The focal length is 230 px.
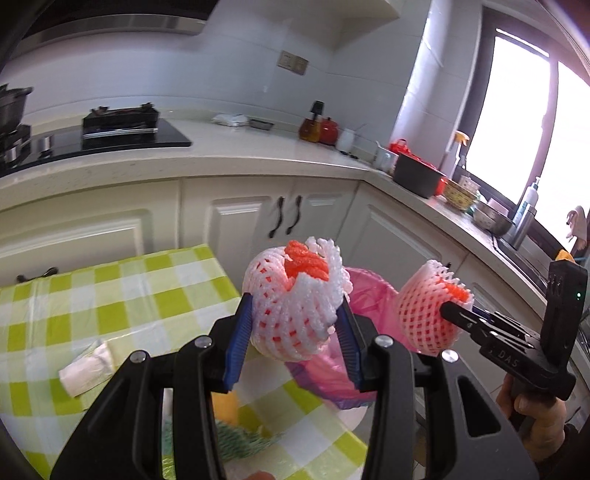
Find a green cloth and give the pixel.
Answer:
(240,439)

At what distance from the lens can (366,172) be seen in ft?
2.353

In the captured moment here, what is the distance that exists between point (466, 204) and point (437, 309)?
74.5cm

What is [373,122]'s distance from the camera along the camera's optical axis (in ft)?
2.889

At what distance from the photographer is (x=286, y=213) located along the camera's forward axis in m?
0.637

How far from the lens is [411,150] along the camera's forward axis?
1.065m

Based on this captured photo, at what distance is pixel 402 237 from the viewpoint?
2.261 feet

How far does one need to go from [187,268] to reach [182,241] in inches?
3.55

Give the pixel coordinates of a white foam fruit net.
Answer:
(295, 310)

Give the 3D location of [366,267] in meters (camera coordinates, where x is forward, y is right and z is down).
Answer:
(0.820, 0.272, 0.090)

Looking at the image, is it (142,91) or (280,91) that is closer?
(142,91)

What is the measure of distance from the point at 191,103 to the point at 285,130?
0.514 metres

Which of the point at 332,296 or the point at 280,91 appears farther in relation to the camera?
the point at 280,91

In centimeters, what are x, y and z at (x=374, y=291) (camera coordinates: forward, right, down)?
(43.3, 16.2, 9.6)

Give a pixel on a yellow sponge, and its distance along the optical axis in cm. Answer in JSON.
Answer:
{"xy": [225, 406], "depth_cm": 19.9}

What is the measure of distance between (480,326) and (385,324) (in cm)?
29.3

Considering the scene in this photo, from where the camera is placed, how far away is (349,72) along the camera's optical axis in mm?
904

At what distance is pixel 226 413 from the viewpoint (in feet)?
0.635

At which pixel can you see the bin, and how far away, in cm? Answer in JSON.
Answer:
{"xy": [365, 288], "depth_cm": 43.8}

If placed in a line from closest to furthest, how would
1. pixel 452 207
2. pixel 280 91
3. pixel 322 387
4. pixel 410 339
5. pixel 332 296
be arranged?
pixel 332 296 < pixel 410 339 < pixel 322 387 < pixel 452 207 < pixel 280 91

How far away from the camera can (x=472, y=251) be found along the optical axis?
493 mm

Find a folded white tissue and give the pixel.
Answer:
(87,366)

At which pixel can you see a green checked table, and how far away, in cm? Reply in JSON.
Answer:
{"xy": [111, 295], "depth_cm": 29.0}
